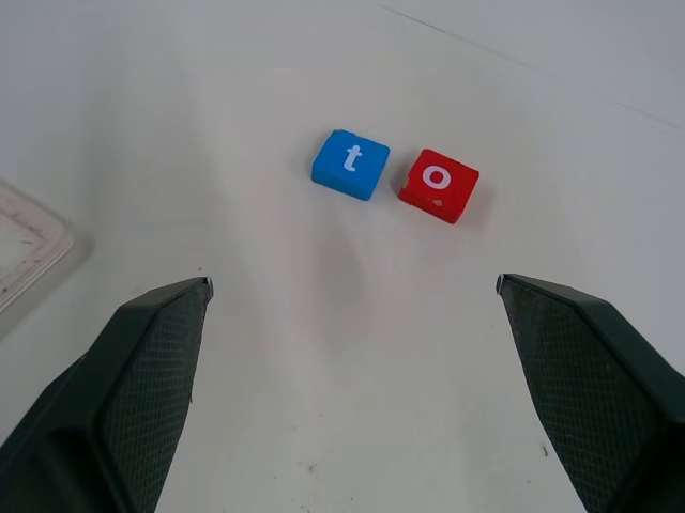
Point (493, 176) has a depth from the camera of 0.234 m.
Between point (158, 300) and point (468, 181), the nearer to the camera turns out to be point (158, 300).
From the lens, point (370, 243) is about 0.208 m away.
Comparing point (577, 335) and point (244, 244), the smaller distance from the camera belongs to point (577, 335).
